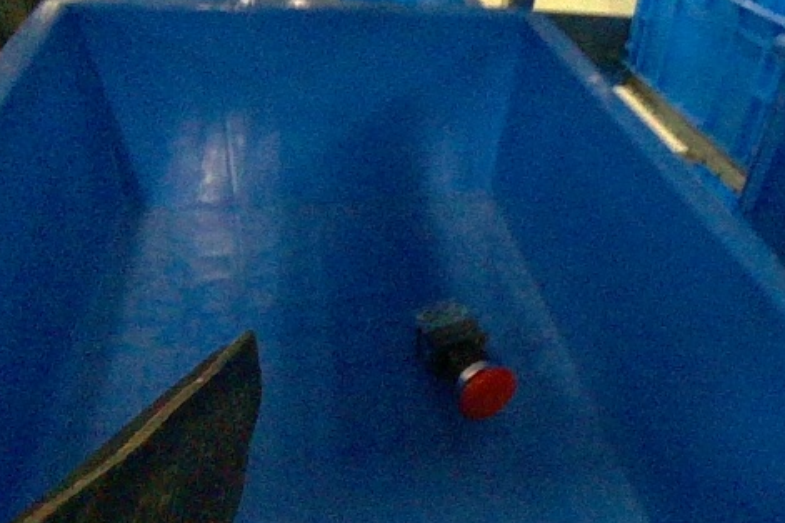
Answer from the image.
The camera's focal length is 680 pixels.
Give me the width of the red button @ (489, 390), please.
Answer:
around 1.5 inches
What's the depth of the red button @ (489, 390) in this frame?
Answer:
around 15.5 inches
